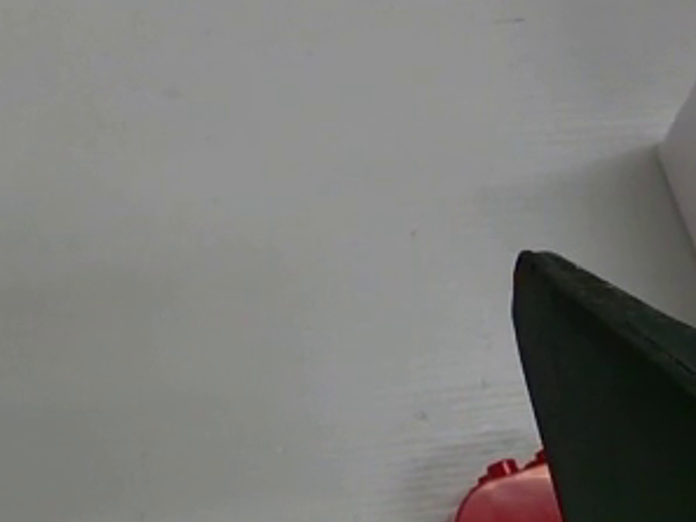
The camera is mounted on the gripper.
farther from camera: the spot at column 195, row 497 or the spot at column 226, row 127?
the spot at column 226, row 127
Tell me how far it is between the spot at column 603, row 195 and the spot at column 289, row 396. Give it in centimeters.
14 centimeters
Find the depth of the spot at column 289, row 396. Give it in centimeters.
32 centimeters
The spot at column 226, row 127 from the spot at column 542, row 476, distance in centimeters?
18 centimeters
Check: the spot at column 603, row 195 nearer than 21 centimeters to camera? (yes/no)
no
